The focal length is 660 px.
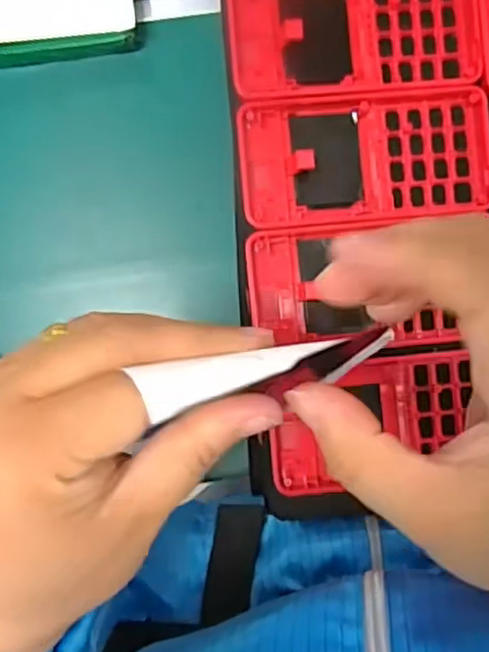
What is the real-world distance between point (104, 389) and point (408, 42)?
0.825ft

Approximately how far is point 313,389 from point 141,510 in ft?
0.196

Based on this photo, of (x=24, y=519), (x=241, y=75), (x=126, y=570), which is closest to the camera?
(x=24, y=519)

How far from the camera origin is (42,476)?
0.170 metres

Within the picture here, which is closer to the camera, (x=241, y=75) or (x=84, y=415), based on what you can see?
(x=84, y=415)

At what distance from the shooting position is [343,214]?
327mm

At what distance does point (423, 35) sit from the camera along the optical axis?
1.088 feet

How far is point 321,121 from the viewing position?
1.089 feet

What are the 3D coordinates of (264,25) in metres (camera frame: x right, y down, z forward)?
(0.010, -0.151, 0.330)

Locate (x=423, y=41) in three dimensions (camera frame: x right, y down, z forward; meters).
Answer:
(0.091, -0.145, 0.331)

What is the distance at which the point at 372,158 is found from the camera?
0.331m

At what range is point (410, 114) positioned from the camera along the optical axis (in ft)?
1.083

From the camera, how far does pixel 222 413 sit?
18.8 cm

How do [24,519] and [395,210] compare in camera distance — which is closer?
[24,519]

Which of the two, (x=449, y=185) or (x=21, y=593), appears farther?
(x=449, y=185)

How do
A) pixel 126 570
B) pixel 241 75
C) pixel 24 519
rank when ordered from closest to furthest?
pixel 24 519 → pixel 126 570 → pixel 241 75

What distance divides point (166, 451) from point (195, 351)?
29mm

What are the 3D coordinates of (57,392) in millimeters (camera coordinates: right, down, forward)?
(-50, 18, 180)

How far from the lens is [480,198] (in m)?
0.322

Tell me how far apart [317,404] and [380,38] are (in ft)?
0.746

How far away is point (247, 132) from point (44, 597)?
225 mm

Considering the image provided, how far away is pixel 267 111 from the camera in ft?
1.068

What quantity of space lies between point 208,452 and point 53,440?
4.2 cm
